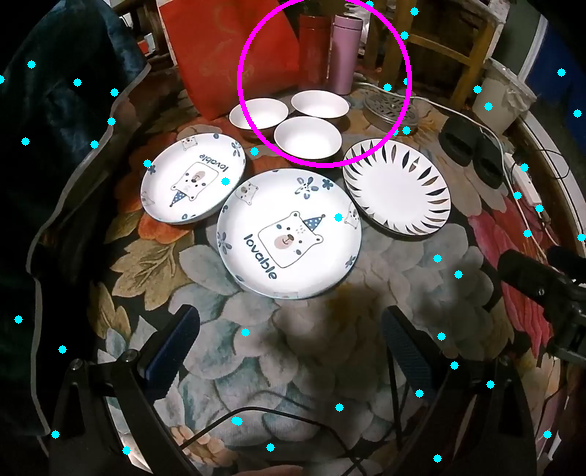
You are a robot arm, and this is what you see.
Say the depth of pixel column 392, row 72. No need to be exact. around 434 millimetres
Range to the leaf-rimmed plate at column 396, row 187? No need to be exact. around 352 millimetres
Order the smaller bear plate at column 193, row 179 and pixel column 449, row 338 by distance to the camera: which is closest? pixel column 449, row 338
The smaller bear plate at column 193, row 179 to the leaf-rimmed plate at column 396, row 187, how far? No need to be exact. around 349 millimetres
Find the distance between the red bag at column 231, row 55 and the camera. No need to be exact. around 305 millimetres
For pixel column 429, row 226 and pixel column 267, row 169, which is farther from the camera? pixel column 267, row 169
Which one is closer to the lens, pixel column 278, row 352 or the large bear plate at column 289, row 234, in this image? pixel column 278, row 352
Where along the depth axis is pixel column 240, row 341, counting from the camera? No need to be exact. around 258 millimetres
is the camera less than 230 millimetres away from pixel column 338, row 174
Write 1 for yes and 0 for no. 0
